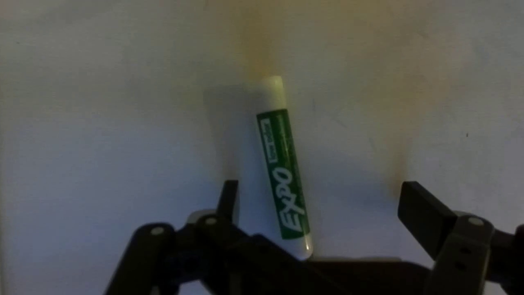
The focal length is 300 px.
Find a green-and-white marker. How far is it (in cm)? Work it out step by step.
Position in the image: (273, 125)
Edges: (267, 171), (297, 166)
Apparent span = sqrt((297 - 267)**2 + (171 - 166)**2) = 30 px
Actual span ~ 1.5 cm
Depth = focal length * actual span / apparent span = 300 * 1.5 / 30 = 15.0 cm
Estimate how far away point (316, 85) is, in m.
0.163
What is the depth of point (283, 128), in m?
0.149
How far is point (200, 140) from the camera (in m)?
0.163
